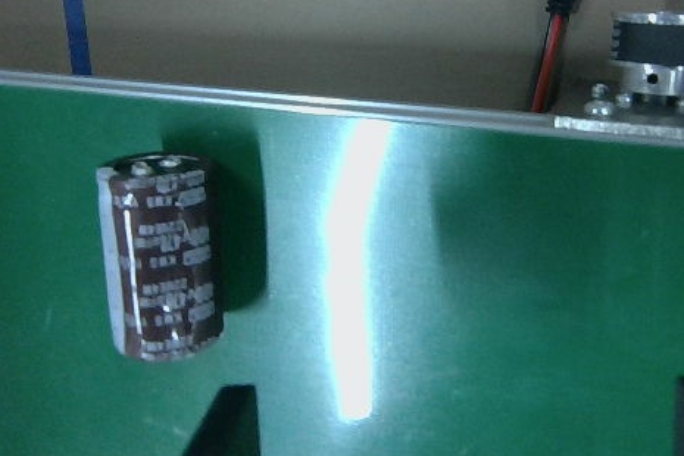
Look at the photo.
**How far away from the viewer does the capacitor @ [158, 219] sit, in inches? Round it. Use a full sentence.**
In camera coordinates, the capacitor @ [158, 219] has a depth of 7 inches.

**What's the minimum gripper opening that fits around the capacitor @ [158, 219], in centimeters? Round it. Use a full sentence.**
The real width of the capacitor @ [158, 219] is roughly 3 centimeters.

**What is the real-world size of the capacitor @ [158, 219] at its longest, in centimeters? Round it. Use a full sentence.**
The length of the capacitor @ [158, 219] is about 6 centimeters.

